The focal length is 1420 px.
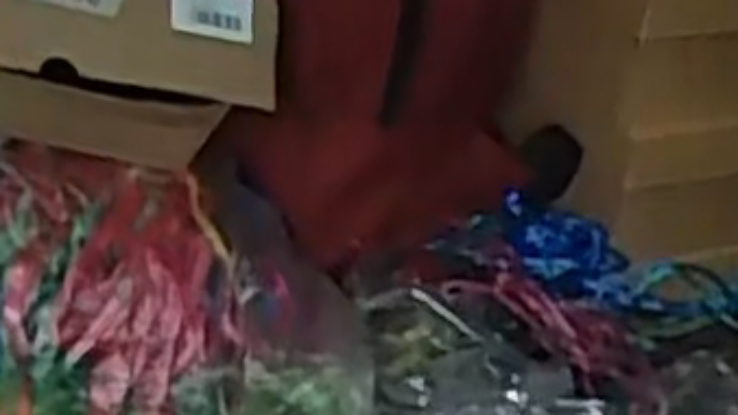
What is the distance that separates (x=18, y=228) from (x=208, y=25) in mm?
158

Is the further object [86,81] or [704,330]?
[704,330]

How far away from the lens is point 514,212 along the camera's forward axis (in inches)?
38.13

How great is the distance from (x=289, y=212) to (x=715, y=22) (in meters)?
0.29

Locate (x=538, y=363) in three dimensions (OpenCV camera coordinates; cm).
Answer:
(10.9, 10.1, 93.1)

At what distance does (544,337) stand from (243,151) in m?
0.25

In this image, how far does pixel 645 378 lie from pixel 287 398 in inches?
11.59

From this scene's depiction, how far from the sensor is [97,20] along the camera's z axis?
28.30 inches

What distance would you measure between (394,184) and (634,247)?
0.19 meters

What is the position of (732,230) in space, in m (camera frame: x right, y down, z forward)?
(0.255, 0.016, 1.015)

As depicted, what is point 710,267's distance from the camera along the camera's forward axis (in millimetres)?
1042

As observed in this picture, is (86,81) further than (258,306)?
No

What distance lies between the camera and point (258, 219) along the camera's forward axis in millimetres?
892

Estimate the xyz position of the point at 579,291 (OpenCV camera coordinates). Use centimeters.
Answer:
(14.4, 5.7, 98.9)

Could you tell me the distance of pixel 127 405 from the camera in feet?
2.63

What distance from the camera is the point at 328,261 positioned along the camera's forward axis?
949 mm

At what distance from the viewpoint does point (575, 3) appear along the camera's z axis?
1.13 meters

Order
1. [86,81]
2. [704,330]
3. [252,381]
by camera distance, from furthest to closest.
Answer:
1. [704,330]
2. [252,381]
3. [86,81]

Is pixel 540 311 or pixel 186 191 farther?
pixel 540 311

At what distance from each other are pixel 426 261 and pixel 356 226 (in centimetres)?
6.1

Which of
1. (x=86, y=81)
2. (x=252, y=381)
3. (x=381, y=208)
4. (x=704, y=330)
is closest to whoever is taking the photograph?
(x=86, y=81)

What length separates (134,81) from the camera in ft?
2.39

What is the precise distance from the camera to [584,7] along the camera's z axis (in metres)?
1.14
